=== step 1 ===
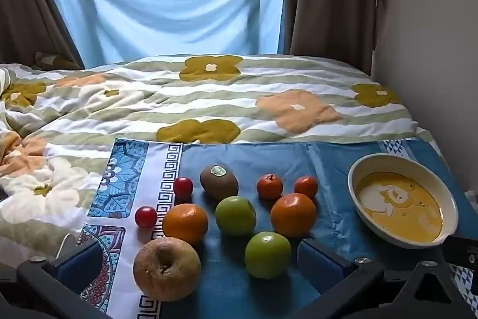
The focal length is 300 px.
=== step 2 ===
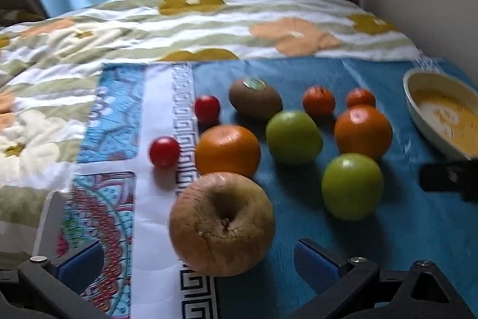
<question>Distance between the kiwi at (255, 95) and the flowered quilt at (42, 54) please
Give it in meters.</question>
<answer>0.893</answer>
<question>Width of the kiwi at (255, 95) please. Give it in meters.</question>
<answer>0.060</answer>
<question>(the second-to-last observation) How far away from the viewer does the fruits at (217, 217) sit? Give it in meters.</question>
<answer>0.385</answer>
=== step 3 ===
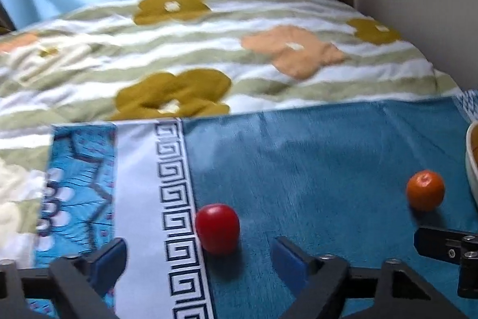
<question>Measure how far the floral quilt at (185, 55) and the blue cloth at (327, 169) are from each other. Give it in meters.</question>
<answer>0.584</answer>
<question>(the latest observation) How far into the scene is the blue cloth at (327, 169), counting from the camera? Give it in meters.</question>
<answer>0.251</answer>
